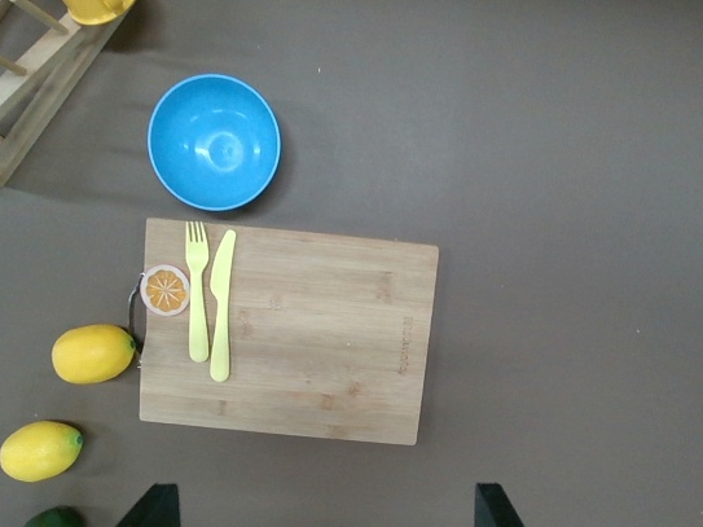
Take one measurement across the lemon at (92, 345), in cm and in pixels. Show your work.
Real size ~ 6.3 cm
Opposite edges: (91, 325), (96, 382)
Apparent size = sqrt((96 - 91)**2 + (382 - 325)**2) = 57 px
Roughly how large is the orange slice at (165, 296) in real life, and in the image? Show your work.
Real size ~ 5.7 cm
Opposite edges: (165, 264), (165, 315)
Apparent size = 315 - 264 = 51 px
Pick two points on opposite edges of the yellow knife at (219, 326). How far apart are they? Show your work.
Real size ~ 16.5 cm
Opposite edges: (217, 381), (223, 237)
Apparent size = sqrt((223 - 217)**2 + (381 - 237)**2) = 144 px
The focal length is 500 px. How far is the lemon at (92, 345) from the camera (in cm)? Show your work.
Distance from the camera = focal length * real size / apparent size = 500 * 6.3 / 57 = 55.3 cm
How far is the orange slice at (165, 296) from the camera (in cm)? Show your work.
Distance from the camera = focal length * real size / apparent size = 500 * 5.7 / 51 = 55.9 cm
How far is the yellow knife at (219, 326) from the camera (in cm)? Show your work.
Distance from the camera = focal length * real size / apparent size = 500 * 16.5 / 144 = 57.3 cm
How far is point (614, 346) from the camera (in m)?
0.599
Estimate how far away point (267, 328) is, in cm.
57.6
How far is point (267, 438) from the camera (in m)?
0.607
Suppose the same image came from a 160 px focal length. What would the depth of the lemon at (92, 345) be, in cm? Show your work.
Distance from the camera = focal length * real size / apparent size = 160 * 6.3 / 57 = 17.7 cm
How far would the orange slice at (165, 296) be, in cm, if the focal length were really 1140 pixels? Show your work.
Distance from the camera = focal length * real size / apparent size = 1140 * 5.7 / 51 = 127.4 cm
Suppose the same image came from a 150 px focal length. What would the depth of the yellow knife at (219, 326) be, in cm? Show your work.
Distance from the camera = focal length * real size / apparent size = 150 * 16.5 / 144 = 17.2 cm
